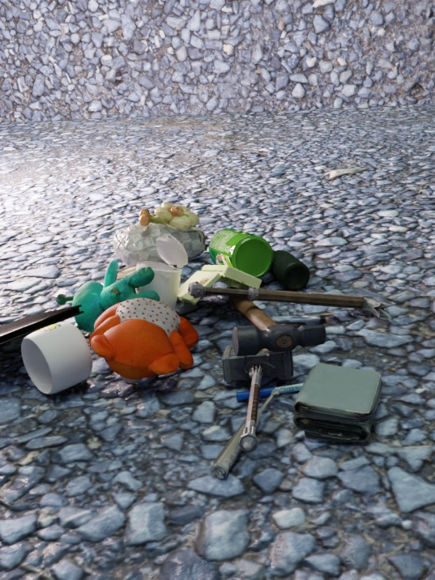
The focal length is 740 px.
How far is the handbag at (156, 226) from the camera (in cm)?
150.3
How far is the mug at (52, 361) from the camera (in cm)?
108.5
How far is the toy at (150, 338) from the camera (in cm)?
110.1
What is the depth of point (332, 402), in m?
0.93
